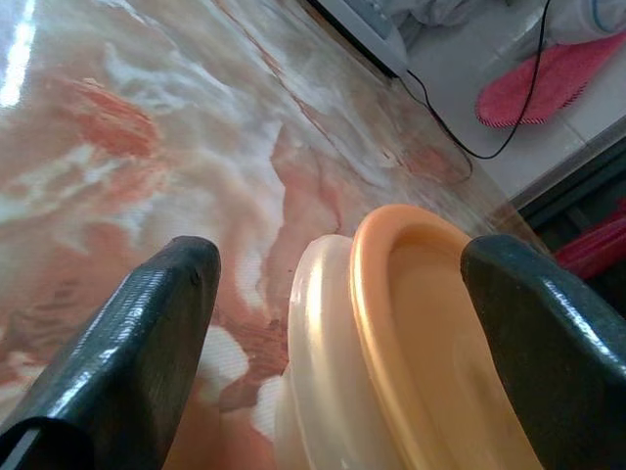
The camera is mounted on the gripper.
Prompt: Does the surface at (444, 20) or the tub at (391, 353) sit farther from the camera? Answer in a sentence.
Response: Between the tub at (391, 353) and the surface at (444, 20), the one that lies farther from the camera is the surface at (444, 20).

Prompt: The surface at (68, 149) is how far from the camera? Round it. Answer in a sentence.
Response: The surface at (68, 149) lies at roughly 14 cm from the camera.

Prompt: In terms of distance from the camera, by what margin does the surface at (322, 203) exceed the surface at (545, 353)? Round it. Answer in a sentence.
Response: The extra depth of the surface at (322, 203) over the surface at (545, 353) is 17 cm.

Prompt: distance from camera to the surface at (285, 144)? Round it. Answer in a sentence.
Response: From the lens, the surface at (285, 144) is about 25 cm away.

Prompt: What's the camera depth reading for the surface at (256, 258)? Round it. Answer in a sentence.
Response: The camera is separated from the surface at (256, 258) by 17 cm.

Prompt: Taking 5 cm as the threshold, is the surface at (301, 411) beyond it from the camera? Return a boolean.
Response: true

